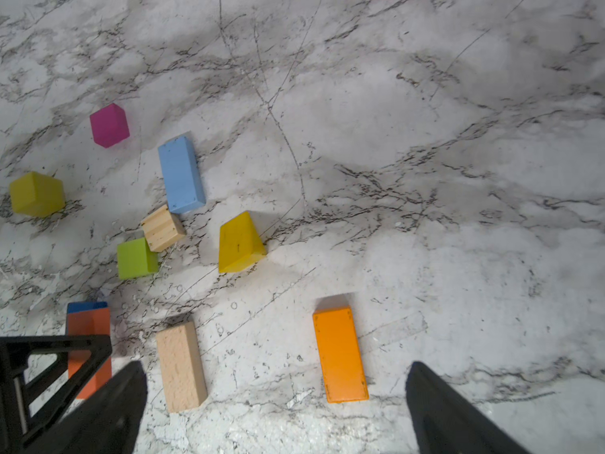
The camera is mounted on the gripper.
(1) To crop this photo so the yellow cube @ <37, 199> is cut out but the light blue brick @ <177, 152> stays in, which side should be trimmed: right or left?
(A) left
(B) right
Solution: (A)
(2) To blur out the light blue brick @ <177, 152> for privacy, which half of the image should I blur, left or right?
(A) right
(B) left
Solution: (B)
